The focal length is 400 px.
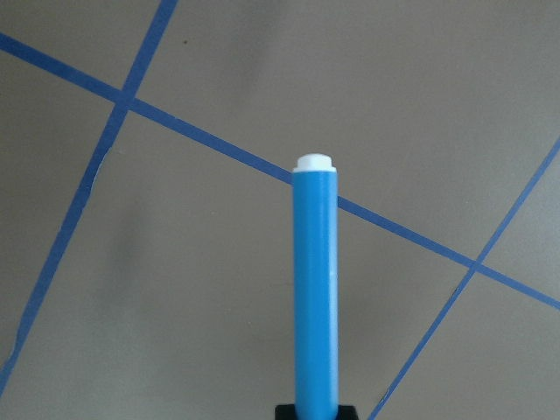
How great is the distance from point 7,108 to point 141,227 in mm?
126

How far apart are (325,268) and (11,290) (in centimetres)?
30.4

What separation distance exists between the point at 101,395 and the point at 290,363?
0.188 meters

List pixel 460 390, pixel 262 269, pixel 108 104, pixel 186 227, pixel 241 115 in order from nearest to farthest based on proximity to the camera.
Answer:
pixel 108 104 < pixel 241 115 < pixel 186 227 < pixel 262 269 < pixel 460 390

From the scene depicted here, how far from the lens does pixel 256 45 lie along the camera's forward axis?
306mm

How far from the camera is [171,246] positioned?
1.136 ft

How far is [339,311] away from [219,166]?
20.7 centimetres

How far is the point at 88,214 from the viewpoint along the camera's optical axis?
31.7cm

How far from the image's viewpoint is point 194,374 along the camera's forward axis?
1.327 ft

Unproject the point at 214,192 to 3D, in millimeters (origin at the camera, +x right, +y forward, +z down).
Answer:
(-55, 340, -13)

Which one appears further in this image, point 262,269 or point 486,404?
point 486,404

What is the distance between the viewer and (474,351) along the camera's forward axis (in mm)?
519

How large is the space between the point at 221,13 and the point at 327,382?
261 mm

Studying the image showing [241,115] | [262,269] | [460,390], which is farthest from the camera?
[460,390]

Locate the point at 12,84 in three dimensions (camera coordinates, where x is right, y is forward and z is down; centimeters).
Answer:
(-18.0, 27.1, -8.4)

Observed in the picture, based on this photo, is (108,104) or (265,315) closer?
(108,104)

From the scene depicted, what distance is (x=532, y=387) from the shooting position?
59.1cm

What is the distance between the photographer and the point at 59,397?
0.369m

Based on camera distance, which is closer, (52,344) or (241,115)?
(241,115)

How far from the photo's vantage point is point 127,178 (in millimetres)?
315

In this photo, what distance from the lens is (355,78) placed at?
33.8cm

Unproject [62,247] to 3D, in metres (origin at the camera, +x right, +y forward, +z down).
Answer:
(-0.173, 0.320, 0.031)

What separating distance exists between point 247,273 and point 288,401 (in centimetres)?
17.8
